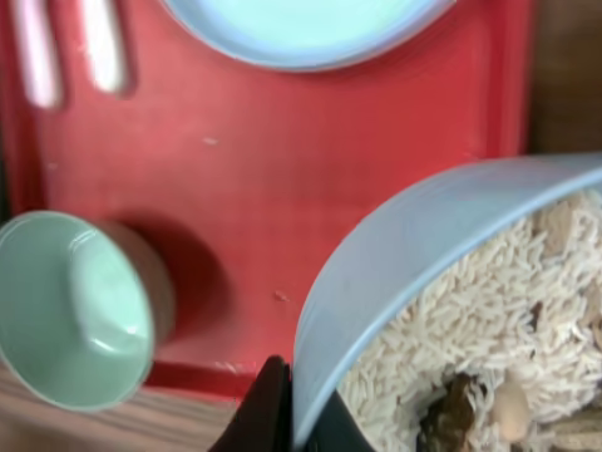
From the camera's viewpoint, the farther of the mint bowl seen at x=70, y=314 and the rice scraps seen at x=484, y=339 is the mint bowl.
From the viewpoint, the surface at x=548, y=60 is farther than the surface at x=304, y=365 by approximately 113 millimetres.
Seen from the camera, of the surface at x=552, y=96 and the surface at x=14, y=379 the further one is the surface at x=14, y=379.
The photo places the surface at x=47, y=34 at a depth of 247 millimetres.
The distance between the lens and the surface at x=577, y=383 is 120 millimetres.
